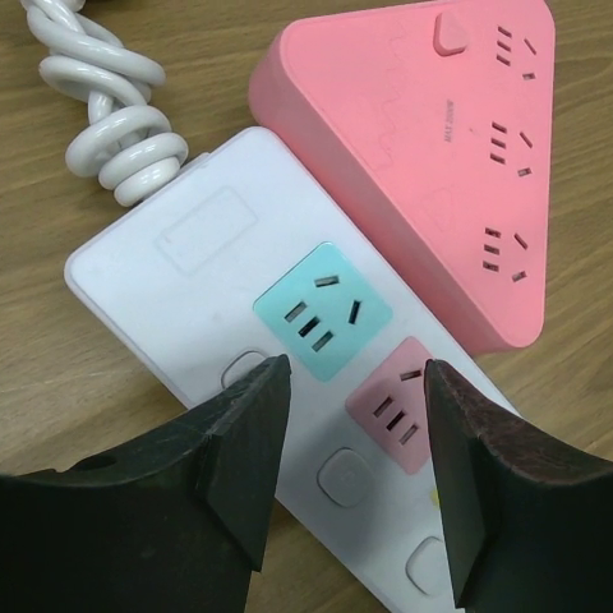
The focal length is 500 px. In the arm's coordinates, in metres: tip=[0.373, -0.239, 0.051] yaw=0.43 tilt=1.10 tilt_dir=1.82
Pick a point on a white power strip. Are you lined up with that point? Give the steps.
White power strip: at (239, 267)
Where the gripper would land if lowered straight down: (348, 369)
Gap right in the picture ≈ -0.035 m
Gap up in the picture ≈ 0.030 m
Picture right, in the arm's axes = (cos(yaw), sin(yaw)) = (cos(0.43), sin(0.43)) = (0.909, 0.417)
Picture up, in the arm's axes = (-sin(yaw), cos(yaw)) = (-0.417, 0.909)
Move = gap right × picture right + gap up × picture up = -0.035 × (0.909, 0.417) + 0.030 × (-0.417, 0.909) = (-0.044, 0.013) m
Goal = tip + move = (0.373, -0.239) + (-0.044, 0.013) = (0.329, -0.226) m
Distance to move = √((-0.044)² + 0.013²) = 0.046 m
Lined up (within 0.02 m)? 0.046 ≥ 0.02, so no
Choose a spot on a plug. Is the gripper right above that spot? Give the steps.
Plug: at (427, 141)
Where the gripper would land if lowered straight down: (348, 369)
Gap right in the picture ≈ 0.022 m
Gap up in the picture ≈ 0.074 m
Picture right, in the arm's axes = (cos(yaw), sin(yaw)) = (cos(0.43), sin(0.43)) = (0.909, 0.417)
Picture up, in the arm's axes = (-sin(yaw), cos(yaw)) = (-0.417, 0.909)
Move = gap right × picture right + gap up × picture up = 0.022 × (0.909, 0.417) + 0.074 × (-0.417, 0.909) = (-0.011, 0.076) m
Goal = tip + move = (0.373, -0.239) + (-0.011, 0.076) = (0.362, -0.163) m
Distance to move = √((-0.011)² + 0.076²) = 0.077 m
Lined up (within 0.02 m)? 0.077 ≥ 0.02, so no
